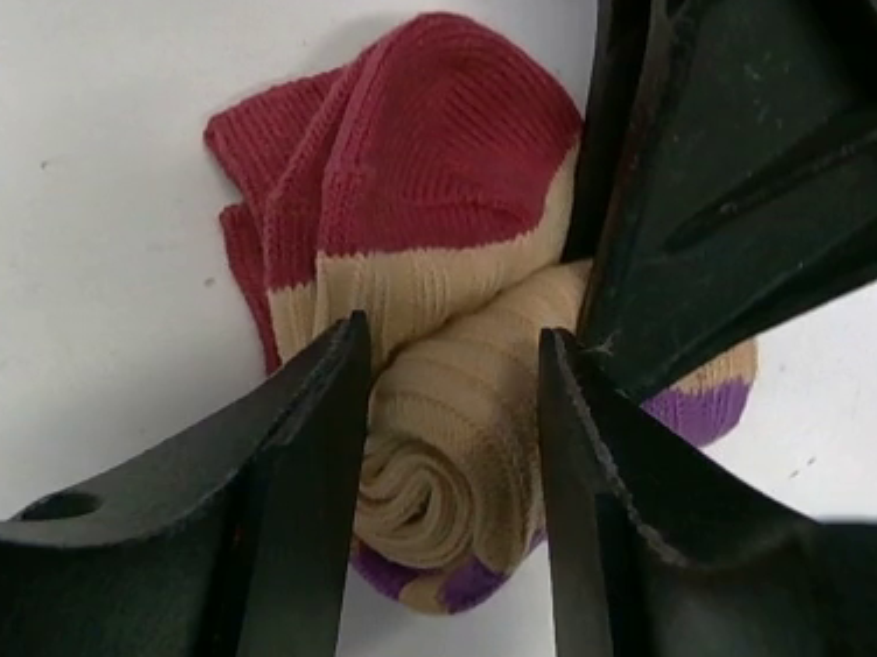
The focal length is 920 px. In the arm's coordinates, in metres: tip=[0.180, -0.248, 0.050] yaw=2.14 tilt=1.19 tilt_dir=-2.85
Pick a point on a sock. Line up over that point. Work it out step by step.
Sock: at (407, 178)
Going straight down, the gripper lands at: (417, 350)
Offset right in the picture ~ 0.003 m
Offset up in the picture ~ 0.034 m
Picture right, in the arm's axes = (cos(yaw), sin(yaw)) = (cos(2.14), sin(2.14)) = (-0.539, 0.842)
Picture up, in the arm's axes = (-sin(yaw), cos(yaw)) = (-0.842, -0.539)
Move = offset right * picture right + offset up * picture up = 0.003 * (-0.539, 0.842) + 0.034 * (-0.842, -0.539) = (-0.030, -0.016) m
Target = tip + move = (0.180, -0.248) + (-0.030, -0.016) = (0.150, -0.264) m
Distance to move = sqrt((-0.030)**2 + (-0.016)**2) = 0.034 m
Lined up already (within 0.02 m)? 0.034 >= 0.02, so no
